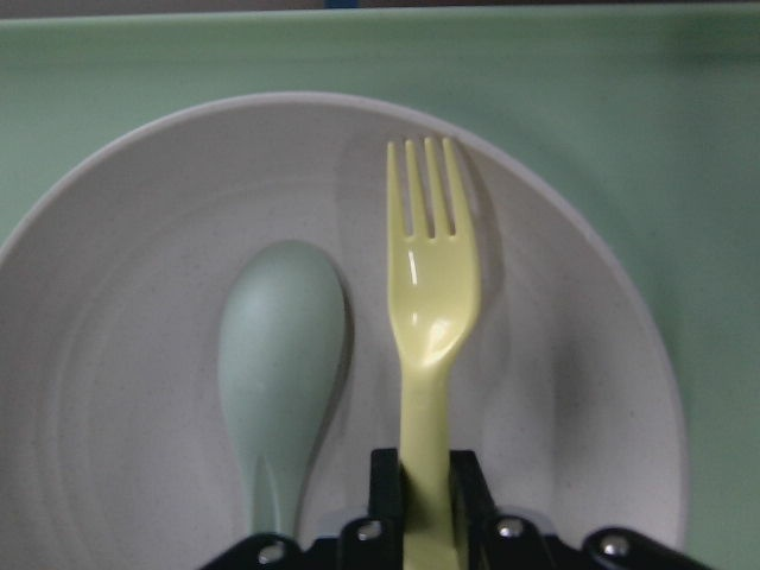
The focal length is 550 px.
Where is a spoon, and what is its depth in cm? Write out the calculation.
Position in the image: (283, 344)
Opposite edges: (219, 382), (340, 393)
Size in pixels = sqrt((340 - 219)^2 + (393 - 382)^2) = 121 px
Actual size: about 3.4 cm
Depth = focal length * actual size / size in pixels = 550 * 3.4 / 121 = 15.5 cm
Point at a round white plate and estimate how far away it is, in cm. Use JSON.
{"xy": [119, 298], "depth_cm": 16.0}
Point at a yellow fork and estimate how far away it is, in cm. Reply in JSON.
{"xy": [430, 298], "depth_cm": 15.0}
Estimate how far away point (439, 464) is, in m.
0.14
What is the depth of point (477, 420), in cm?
15.9
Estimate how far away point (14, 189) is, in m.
0.17
